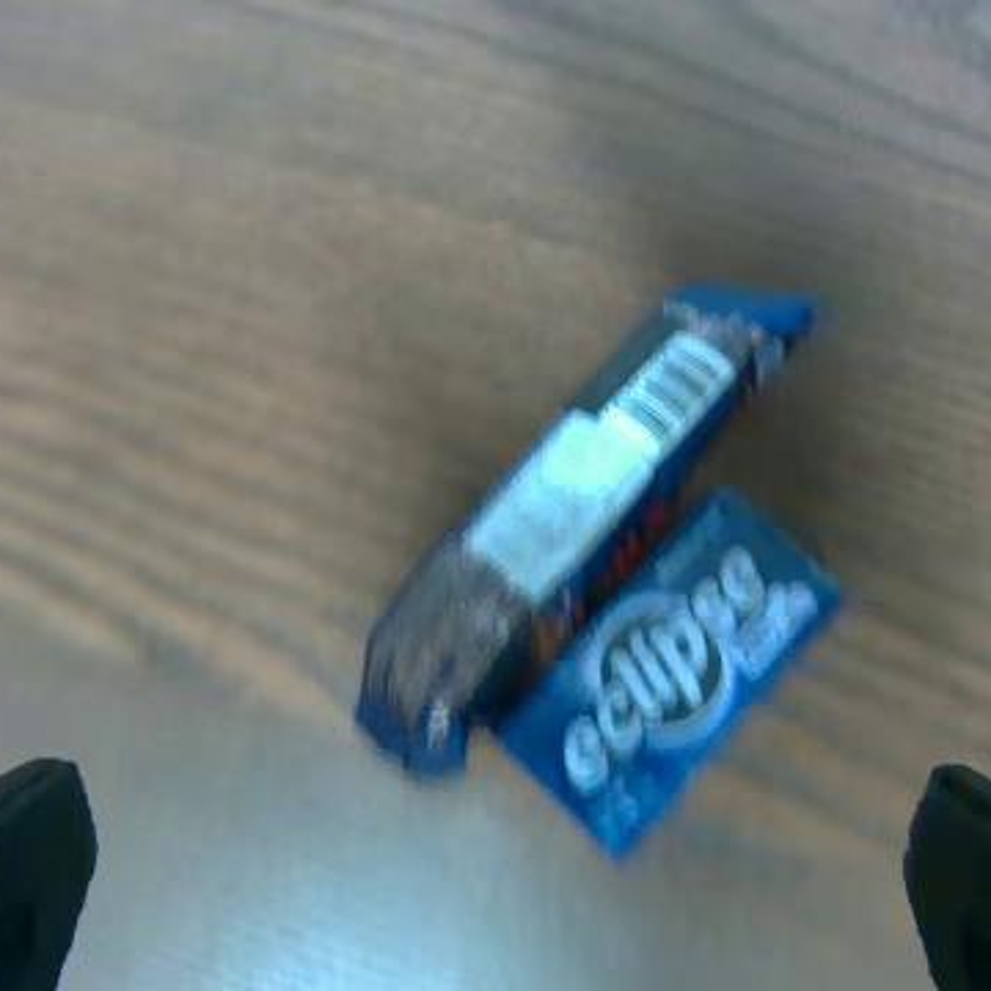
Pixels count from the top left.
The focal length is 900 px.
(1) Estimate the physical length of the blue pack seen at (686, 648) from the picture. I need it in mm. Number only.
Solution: 75
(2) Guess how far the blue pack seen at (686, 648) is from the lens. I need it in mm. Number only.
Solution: 192
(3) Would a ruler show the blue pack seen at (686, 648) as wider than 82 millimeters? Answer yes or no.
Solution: No
